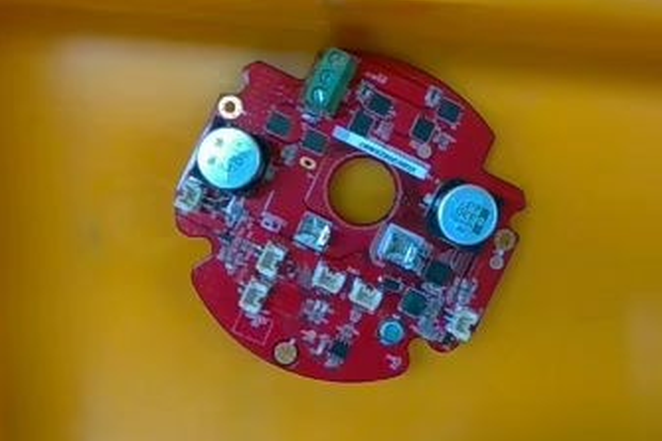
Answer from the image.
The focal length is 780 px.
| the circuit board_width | 90 mm |
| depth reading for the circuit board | 214 mm |
